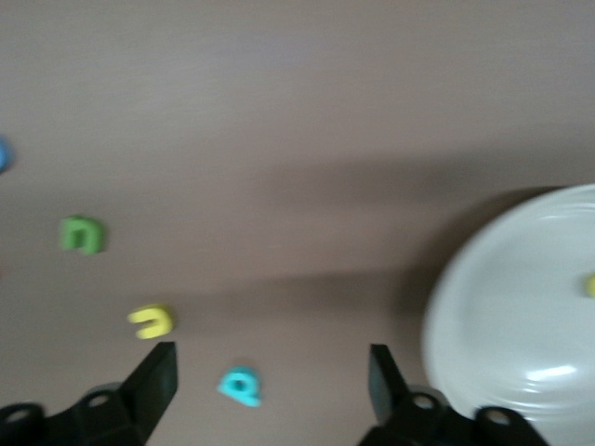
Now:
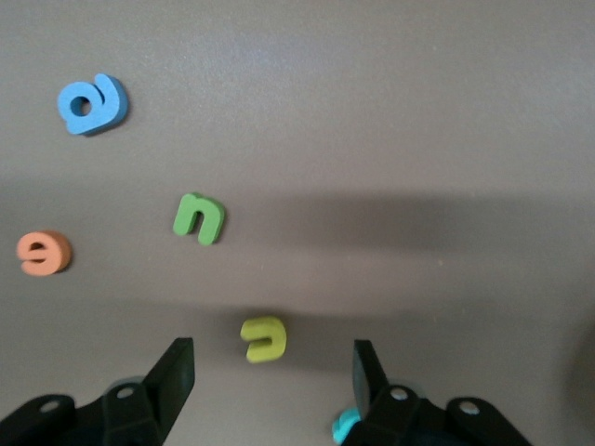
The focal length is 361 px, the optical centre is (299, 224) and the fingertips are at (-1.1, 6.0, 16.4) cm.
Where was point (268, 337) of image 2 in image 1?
[153, 319]
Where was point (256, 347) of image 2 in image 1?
[143, 327]
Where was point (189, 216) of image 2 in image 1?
[72, 234]
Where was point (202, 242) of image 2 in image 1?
[87, 252]
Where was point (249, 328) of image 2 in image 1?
[134, 314]
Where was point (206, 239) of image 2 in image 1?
[91, 249]
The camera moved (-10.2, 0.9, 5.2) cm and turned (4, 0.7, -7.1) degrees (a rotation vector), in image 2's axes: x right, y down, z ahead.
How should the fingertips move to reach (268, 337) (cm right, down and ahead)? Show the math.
Match in image 1: (153, 319)
Lens distortion: small
Corrected for the turn = (153, 319) rotated by (-4, -0.7, 7.1) degrees = (132, 327)
Parallax in x = 132 - 268 = -136 px
Pixels from centre = 132 - 299 = -167 px
Depth = (focal length * move right - pixels from centre * move ahead) / parallax = (361 * (-10.2) - (-167) * 5.2) / (-136) = (-3682.2 - (-868.4)) / (-136) = -2813.8 / (-136) = 20.7 cm
Right of the camera = (x - centre x) * depth / focal length = (268 - 299) * 20.7 / 361 = -1.8 cm
Down from the camera = (y - centre y) * depth / focal length = (337 - 224) * 20.7 / 361 = 6.5 cm
From the fingertips = (right, down, depth) - fingertips = (-1.8, 6.5, 20.7) - (-1.1, 6.0, 16.4) = (-0.7, 0.5, 4.3) cm
Between the fingers? no
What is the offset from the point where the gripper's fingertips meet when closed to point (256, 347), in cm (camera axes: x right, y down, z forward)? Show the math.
Match in image 1: (143, 327)
Lens distortion: small
Corrected for the turn = (143, 327) rotated by (-4, -0.7, 7.1) degrees = (121, 334)
Parallax in x = 121 - 256 = -135 px
Pixels from centre = 121 - 299 = -178 px
Depth = (focal length * move right - pixels from centre * move ahead) / parallax = (361 * (-10.2) - (-178) * 5.2) / (-135) = (-3682.2 - (-925.6)) / (-135) = -2756.6 / (-135) = 20.4 cm
Right of the camera = (x - centre x) * depth / focal length = (256 - 299) * 20.4 / 361 = -2.4 cm
Down from the camera = (y - centre y) * depth / focal length = (347 - 224) * 20.4 / 361 = 7.0 cm
From the fingertips = (right, down, depth) - fingertips = (-2.4, 7.0, 20.4) - (-1.1, 6.0, 16.4) = (-1.3, 1.0, 4.0) cm
Between the fingers? no
